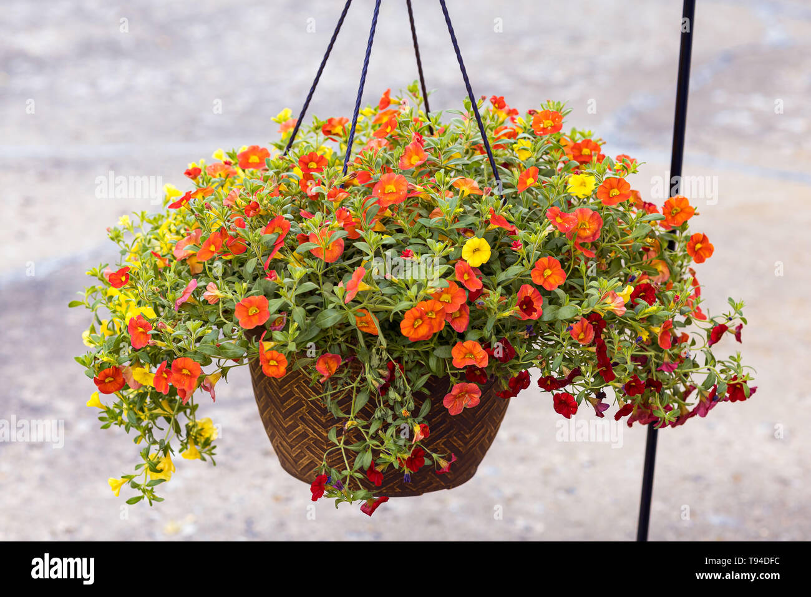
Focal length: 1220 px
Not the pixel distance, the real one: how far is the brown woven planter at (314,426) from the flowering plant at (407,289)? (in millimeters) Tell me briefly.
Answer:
roughly 192 millimeters
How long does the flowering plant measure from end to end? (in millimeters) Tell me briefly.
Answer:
Around 618 millimeters long.
